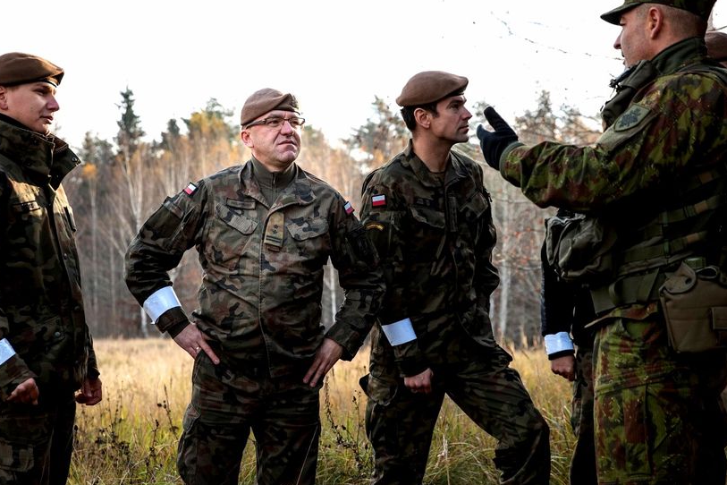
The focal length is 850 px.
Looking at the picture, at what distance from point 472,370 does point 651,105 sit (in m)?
1.77

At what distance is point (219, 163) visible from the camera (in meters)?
36.5

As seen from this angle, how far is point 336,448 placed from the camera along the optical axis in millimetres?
4899

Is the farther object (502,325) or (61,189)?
(502,325)

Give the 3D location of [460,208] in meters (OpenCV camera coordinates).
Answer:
(0.47, -0.16, 4.15)

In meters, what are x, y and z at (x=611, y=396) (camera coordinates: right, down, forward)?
(0.77, 0.48, 2.63)

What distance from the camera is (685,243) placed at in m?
2.60

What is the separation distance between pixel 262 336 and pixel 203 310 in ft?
0.99

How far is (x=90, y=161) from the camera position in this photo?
51.6 m

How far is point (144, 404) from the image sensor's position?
7.30m

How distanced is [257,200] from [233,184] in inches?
5.7

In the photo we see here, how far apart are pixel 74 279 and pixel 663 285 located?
2.34 m

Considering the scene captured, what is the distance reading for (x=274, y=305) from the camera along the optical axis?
12.0ft

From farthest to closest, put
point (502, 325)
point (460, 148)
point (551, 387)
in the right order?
point (502, 325), point (460, 148), point (551, 387)

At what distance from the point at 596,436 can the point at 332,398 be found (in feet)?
14.2

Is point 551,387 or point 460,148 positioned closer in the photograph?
point 551,387

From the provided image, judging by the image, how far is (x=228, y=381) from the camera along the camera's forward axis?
11.9 ft

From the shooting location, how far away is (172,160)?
121 feet

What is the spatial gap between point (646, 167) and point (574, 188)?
0.22m

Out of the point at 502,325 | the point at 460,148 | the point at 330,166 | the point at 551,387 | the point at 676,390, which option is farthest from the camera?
the point at 330,166

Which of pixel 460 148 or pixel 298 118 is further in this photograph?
pixel 460 148

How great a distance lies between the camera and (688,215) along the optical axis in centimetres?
261

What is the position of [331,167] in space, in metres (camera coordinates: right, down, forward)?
(-1.32, -3.08, 35.09)
